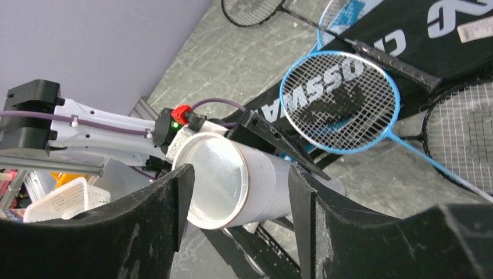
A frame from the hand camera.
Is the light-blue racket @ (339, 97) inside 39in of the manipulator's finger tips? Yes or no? yes
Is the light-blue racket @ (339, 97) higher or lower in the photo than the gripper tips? higher
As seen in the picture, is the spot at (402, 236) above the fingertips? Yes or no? no
